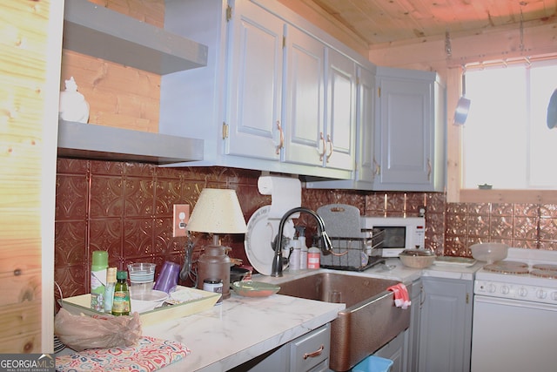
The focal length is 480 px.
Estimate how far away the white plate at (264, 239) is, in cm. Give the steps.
Endpoints: (269, 205), (269, 275)
Real size ≈ 36.3 cm
Size in pixels = 275 − 205 = 70 px
Depth = focal length × real size / size in pixels = 480 × 36.3 / 70 = 248.9 cm
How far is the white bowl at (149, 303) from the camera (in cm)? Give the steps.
Endpoints: (130, 300), (168, 297)
Real size ≈ 12.9 cm
Size in pixels = √((168 − 130)² + (300 − 297)²) = 38 px
Depth = focal length × real size / size in pixels = 480 × 12.9 / 38 = 162.9 cm
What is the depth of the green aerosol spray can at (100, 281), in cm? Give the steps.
Endpoints: (101, 250), (95, 310)
Real size ≈ 19.7 cm
Size in pixels = √((101 − 95)² + (310 − 250)²) = 60 px
Depth = focal length × real size / size in pixels = 480 × 19.7 / 60 = 157.6 cm
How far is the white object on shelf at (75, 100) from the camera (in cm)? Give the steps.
Endpoints: (72, 76), (71, 121)
Real size ≈ 13.8 cm
Size in pixels = √((72 − 71)² + (121 − 76)²) = 45 px
Depth = focal length × real size / size in pixels = 480 × 13.8 / 45 = 147.2 cm
